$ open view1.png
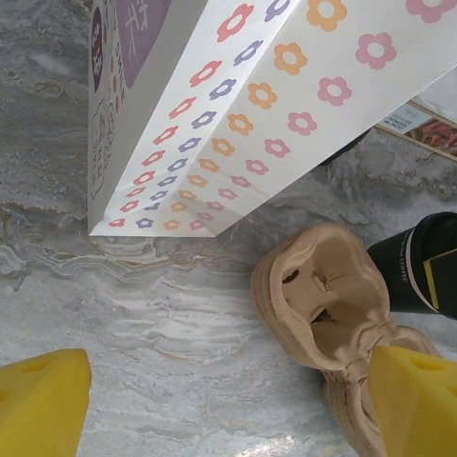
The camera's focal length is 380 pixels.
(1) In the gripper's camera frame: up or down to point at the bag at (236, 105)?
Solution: up
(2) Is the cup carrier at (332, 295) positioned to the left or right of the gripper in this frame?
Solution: right
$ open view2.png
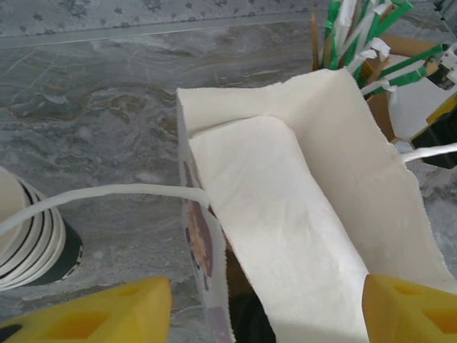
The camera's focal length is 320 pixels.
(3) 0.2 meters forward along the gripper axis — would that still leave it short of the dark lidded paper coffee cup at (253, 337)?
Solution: no
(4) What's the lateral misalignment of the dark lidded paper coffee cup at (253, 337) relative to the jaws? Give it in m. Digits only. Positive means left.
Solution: 0.009
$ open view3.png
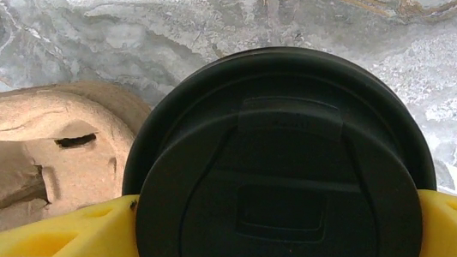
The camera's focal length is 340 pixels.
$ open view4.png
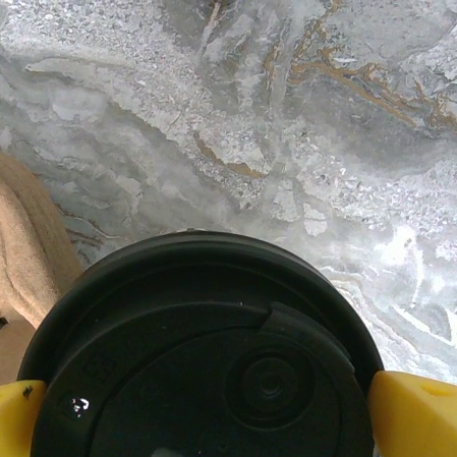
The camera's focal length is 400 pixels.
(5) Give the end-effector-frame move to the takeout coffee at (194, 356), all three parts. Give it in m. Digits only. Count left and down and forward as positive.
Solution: [0.003, -0.018, -0.008]
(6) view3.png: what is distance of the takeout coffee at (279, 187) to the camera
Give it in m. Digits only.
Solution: 0.077
